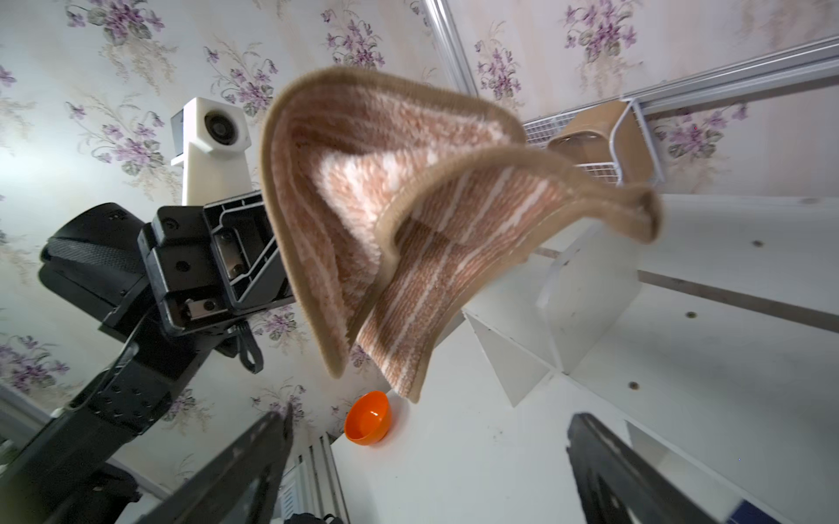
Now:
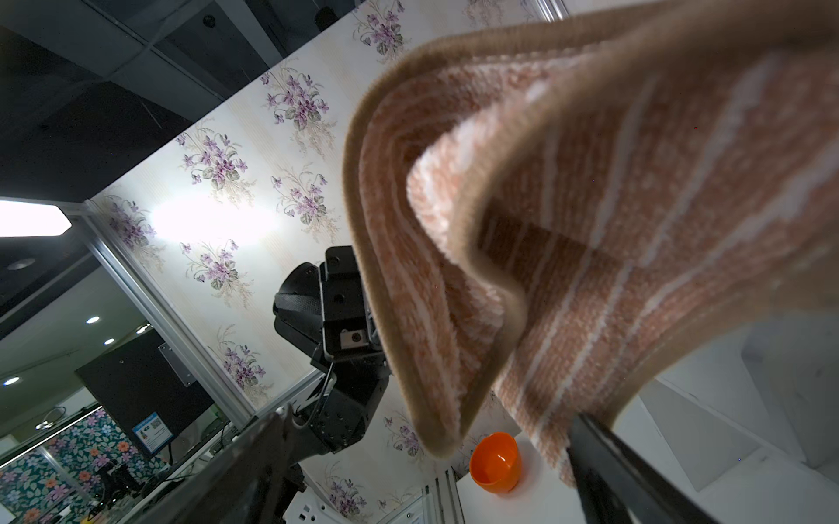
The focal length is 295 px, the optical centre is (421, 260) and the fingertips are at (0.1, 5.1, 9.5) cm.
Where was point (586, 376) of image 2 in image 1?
[423, 313]
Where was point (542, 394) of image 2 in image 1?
[394, 330]
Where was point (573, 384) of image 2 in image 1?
[415, 320]
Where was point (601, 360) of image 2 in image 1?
[433, 302]
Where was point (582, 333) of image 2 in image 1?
[423, 284]
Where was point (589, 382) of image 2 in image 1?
[424, 317]
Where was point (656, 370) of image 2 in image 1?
[459, 307]
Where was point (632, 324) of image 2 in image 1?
[450, 279]
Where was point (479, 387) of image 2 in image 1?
[353, 328]
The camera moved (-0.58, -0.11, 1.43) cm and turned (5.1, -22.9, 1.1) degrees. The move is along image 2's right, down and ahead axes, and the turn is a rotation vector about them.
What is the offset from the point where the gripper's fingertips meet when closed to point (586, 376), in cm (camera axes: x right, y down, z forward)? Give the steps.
Match in image 1: (423, 313)
Lens distortion: small
Corrected for the turn = (423, 313) rotated by (-5.1, 22.9, -1.1) degrees = (551, 346)
Shift in x = 551 - 586 = -35 px
Pixels from centre = 551 - 421 = 130 px
Depth = (focal length * move right - pixels from centre * move ahead) / shift = (295 * (-0.58) - 130 * 1.43) / (-35) = (-171.1 - 185.9) / (-35) = -357 / (-35) = 10.2 cm
Right of the camera ≈ 5.7 cm
Down from the camera ≈ 3.8 cm
Offset = (right, down, depth) - fingertips = (5.7, 3.8, 10.2) - (0.1, 5.1, 9.5) = (5.6, -1.3, 0.7) cm
Would the fingertips close on that exact spot? no
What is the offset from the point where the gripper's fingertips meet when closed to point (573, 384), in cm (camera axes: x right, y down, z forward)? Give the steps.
Match in image 1: (415, 320)
Lens distortion: small
Corrected for the turn = (415, 320) rotated by (-5.1, 22.9, -1.1) degrees = (542, 353)
Shift in x = 542 - 573 = -31 px
Pixels from centre = 542 - 421 = 121 px
Depth = (focal length * move right - pixels from centre * move ahead) / shift = (295 * (-0.58) - 121 * 1.43) / (-31) = (-171.1 - 173.03) / (-31) = -344.13 / (-31) = 11.1 cm
Right of the camera ≈ 5.7 cm
Down from the camera ≈ 4.4 cm
Offset = (right, down, depth) - fingertips = (5.7, 4.4, 11.1) - (0.1, 5.1, 9.5) = (5.6, -0.7, 1.6) cm
Would the fingertips close on that exact spot? no
